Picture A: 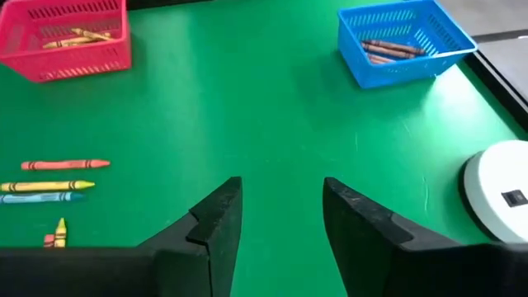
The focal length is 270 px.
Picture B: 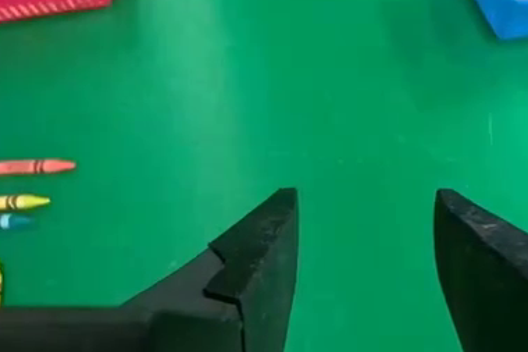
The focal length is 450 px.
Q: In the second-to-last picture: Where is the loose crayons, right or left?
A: Left.
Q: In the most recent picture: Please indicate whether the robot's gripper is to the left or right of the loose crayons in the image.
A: Right.
